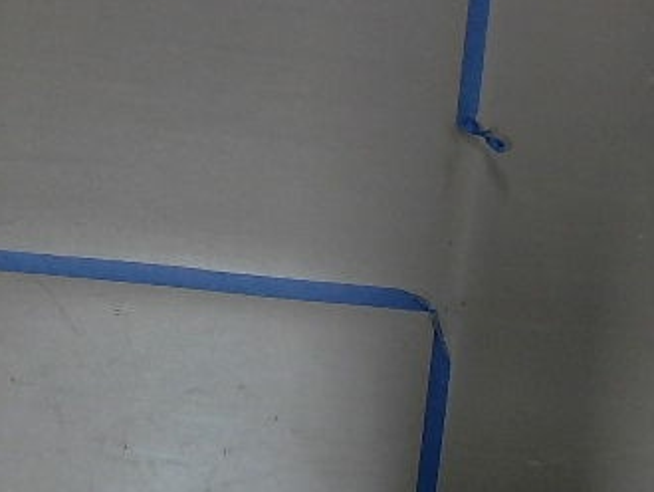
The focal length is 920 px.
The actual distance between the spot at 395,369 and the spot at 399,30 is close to 16.2 cm.
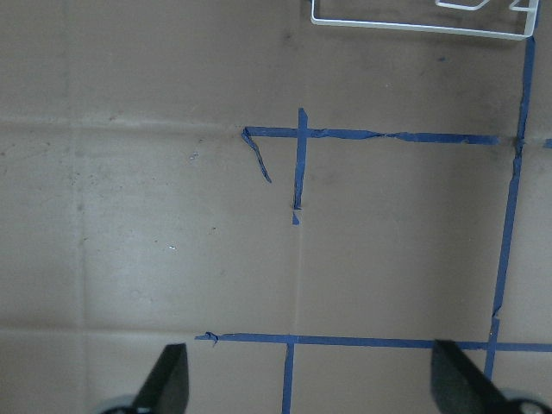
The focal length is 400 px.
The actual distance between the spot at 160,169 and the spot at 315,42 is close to 21.5 cm.
